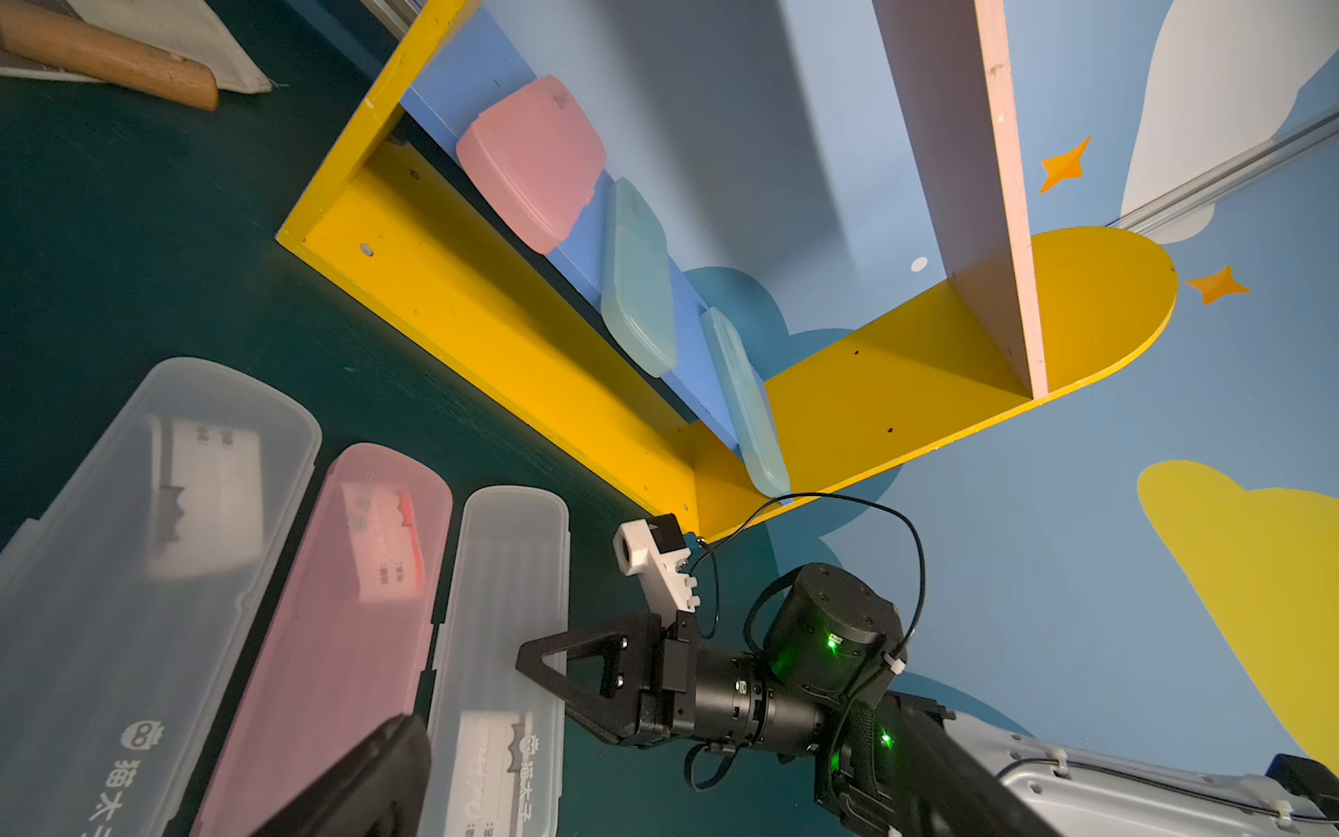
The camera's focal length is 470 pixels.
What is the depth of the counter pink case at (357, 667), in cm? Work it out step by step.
Actual span: about 7.8 cm
Opposite edges: (268, 634), (416, 690)
Apparent span = sqrt((416 - 268)^2 + (690 - 634)^2) = 158 px
Distance from the camera = focal length * actual span / apparent span = 470 * 7.8 / 158 = 23.2 cm
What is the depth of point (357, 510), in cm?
27.5
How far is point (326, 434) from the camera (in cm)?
29.0
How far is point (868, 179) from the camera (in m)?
0.626
